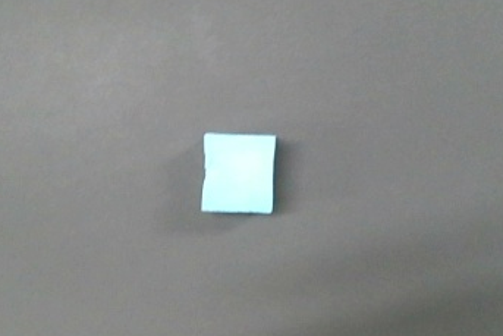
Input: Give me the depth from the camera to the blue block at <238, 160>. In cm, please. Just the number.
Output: 46
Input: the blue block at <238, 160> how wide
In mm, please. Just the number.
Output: 54
